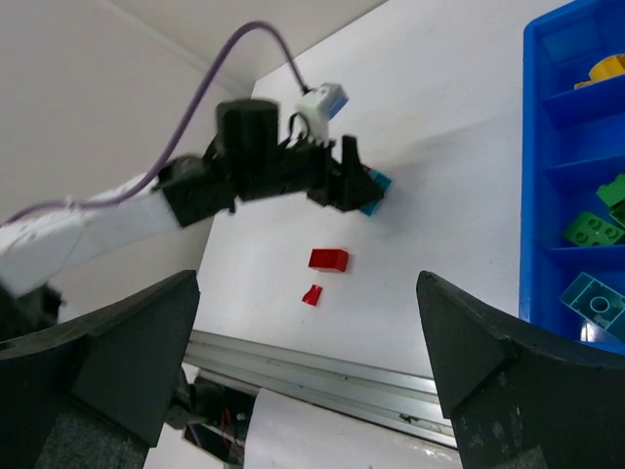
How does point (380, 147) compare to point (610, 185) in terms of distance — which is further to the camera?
point (380, 147)

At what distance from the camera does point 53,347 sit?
0.07 m

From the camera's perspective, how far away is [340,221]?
2.077 feet

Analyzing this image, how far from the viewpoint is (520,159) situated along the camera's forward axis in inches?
17.82

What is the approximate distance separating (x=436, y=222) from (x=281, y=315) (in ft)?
1.00

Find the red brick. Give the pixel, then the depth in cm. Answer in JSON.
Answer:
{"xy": [327, 259], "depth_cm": 59.3}

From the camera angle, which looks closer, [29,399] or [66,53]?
[29,399]

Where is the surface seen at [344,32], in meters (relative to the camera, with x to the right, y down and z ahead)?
(0.051, -0.437, 0.838)

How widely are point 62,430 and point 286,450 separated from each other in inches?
21.36

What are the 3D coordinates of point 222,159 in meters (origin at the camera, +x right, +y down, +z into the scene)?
(-0.109, -0.079, 0.420)

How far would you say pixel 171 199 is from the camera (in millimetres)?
406

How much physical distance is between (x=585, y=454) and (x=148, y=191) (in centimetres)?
41.5

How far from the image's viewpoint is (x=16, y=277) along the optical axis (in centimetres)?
38.0

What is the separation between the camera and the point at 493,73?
52.2cm

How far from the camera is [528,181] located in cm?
34.7

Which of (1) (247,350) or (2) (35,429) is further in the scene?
(1) (247,350)

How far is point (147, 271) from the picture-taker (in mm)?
900

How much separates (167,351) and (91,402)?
3.9 cm
